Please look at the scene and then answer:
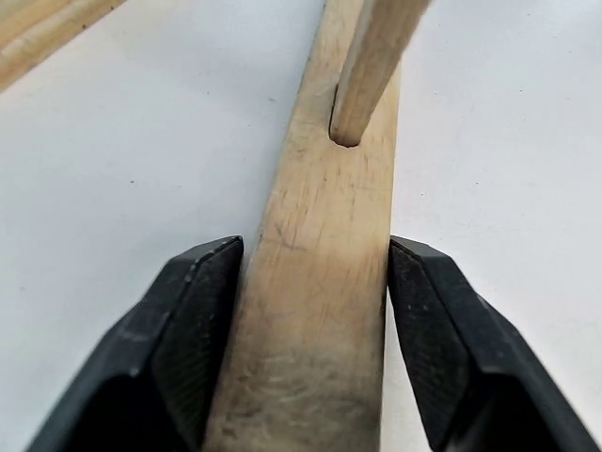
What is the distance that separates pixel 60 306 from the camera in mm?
86

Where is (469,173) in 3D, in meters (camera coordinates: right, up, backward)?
(0.071, 0.027, -0.124)

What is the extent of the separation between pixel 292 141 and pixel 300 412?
0.267 feet

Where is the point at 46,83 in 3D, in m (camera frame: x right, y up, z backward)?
(-0.106, 0.062, -0.115)

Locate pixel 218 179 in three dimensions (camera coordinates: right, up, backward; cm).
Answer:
(-3.3, 2.1, -10.8)

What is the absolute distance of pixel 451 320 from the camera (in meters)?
0.057

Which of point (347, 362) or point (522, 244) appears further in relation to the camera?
point (522, 244)

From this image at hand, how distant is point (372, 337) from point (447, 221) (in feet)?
0.197

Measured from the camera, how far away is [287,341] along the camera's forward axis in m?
0.074

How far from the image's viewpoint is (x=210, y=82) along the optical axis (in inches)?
4.85

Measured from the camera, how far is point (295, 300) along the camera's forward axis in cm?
7.9

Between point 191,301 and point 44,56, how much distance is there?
142 millimetres

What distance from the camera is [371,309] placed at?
8.1 cm

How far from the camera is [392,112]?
0.361 feet

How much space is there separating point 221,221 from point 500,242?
10.8 cm

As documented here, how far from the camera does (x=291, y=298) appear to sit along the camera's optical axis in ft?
0.259

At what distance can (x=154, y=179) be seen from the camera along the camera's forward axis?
10.6 cm

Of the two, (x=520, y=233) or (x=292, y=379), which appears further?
(x=520, y=233)

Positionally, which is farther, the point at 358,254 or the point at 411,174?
the point at 411,174

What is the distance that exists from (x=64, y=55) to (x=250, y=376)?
0.157 meters

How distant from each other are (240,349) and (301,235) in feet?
0.117
